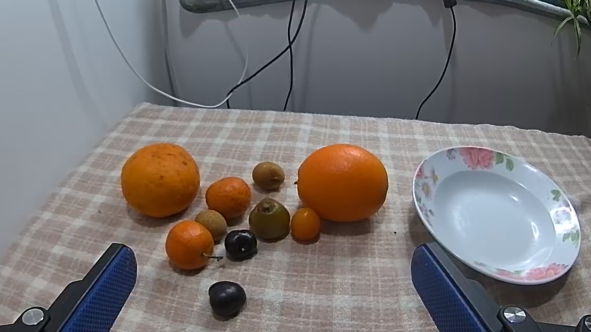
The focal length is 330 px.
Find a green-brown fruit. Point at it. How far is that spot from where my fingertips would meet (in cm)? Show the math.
Where the fingertips would meet: pixel (275, 236), depth ≈ 13.1 cm
Green-brown fruit: pixel (268, 218), depth ≈ 25.8 cm
Ahead = object depth − fingertip depth = 25.8 − 13.1 = 12.7 cm
Right of the fingertips ≈ -0.6 cm
Down from the fingertips ≈ 1.9 cm
Distance = √(ahead² + right² + down²) = √(12.7² + (-0.6)² + 1.9²) = 12.9 cm
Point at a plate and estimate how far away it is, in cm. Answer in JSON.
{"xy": [481, 201], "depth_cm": 28.0}
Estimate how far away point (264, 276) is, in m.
0.233
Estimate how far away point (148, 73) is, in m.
0.528
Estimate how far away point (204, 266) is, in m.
0.240
